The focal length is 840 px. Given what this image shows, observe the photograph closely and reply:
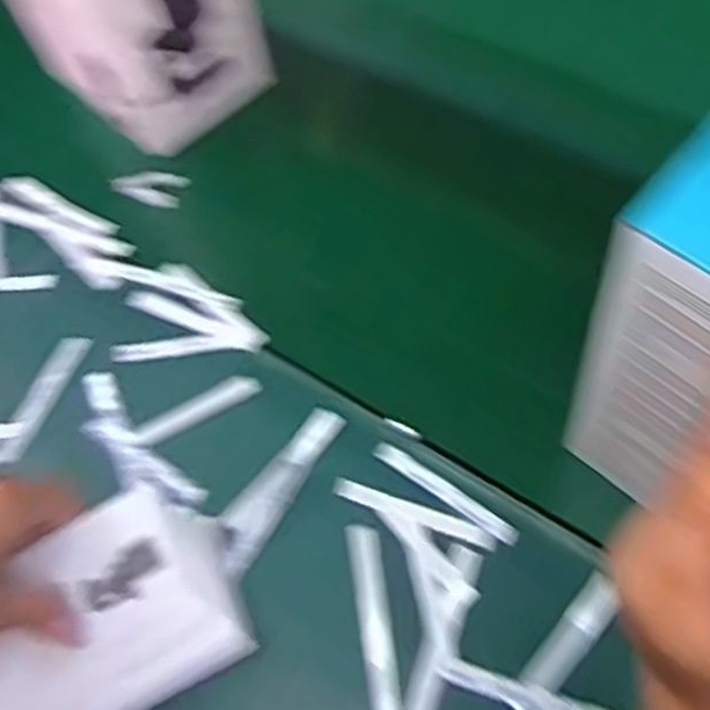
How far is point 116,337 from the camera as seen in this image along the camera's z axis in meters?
0.58

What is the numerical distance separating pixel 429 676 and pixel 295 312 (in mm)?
388

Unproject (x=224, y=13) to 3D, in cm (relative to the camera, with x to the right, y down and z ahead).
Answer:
(-9.8, -25.7, 61.0)

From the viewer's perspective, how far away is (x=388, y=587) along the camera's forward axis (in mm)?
484

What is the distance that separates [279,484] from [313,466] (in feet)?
0.07

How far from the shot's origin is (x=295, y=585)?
0.49 meters

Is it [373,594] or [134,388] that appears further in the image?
[134,388]

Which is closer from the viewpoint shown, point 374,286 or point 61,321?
point 61,321

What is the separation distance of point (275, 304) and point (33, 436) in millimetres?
270

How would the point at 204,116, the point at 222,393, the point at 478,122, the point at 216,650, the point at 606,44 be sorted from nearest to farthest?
the point at 216,650 < the point at 222,393 < the point at 204,116 < the point at 478,122 < the point at 606,44

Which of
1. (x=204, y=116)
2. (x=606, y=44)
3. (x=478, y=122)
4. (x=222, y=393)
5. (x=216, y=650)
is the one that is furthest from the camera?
(x=606, y=44)

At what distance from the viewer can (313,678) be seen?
474 millimetres

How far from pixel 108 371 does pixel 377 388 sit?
10.85 inches

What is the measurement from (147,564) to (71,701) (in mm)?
73

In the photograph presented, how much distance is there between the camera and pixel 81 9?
0.55 m

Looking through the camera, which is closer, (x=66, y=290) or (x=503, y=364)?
(x=66, y=290)

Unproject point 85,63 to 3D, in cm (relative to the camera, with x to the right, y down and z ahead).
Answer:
(-20.0, -21.7, 61.2)

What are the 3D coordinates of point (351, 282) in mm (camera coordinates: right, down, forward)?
(-2, -69, 778)

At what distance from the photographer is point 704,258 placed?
30.2 cm

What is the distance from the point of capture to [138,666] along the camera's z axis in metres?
0.47

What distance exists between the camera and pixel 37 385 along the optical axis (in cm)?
57.5

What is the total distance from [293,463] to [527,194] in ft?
1.19

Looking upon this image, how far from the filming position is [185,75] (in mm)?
622
